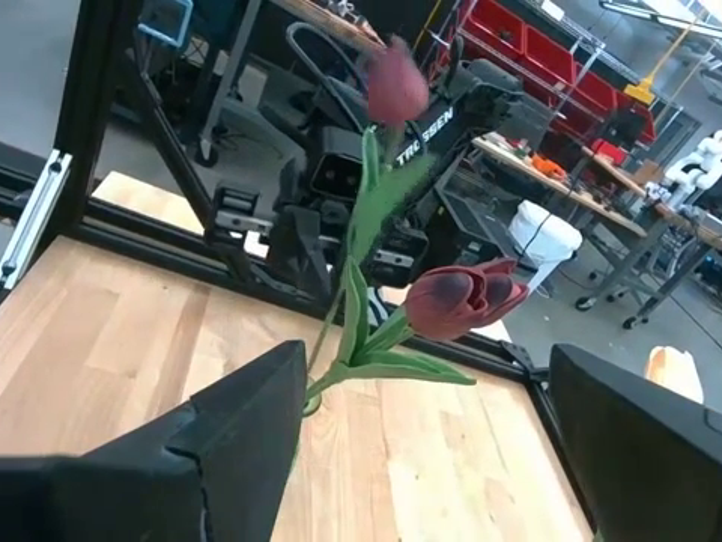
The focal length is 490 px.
Say which is nearer to the lens: the surface at x=691, y=101 or the red tulips near x=464, y=298. Reply in plain English.
Of the surface at x=691, y=101 and the red tulips near x=464, y=298, the camera is closer to the red tulips near x=464, y=298.

The surface at x=172, y=27 is how far from the camera? Measure in feet. Reply in plain English.
The scene depth at the surface at x=172, y=27 is 7.3 ft.

The surface at x=680, y=258 vs the surface at x=211, y=405, which is nearer the lens? Reply in plain English.
Comparing how far the surface at x=680, y=258 and the surface at x=211, y=405 are from the camera, the nearer is the surface at x=211, y=405.

